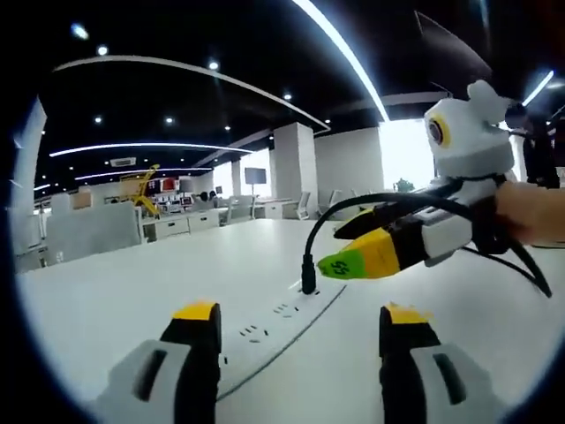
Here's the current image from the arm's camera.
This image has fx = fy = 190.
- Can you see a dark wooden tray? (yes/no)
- No
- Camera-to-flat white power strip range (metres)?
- 0.15 meters or so.
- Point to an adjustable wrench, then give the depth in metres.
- I can't find the adjustable wrench in this picture.
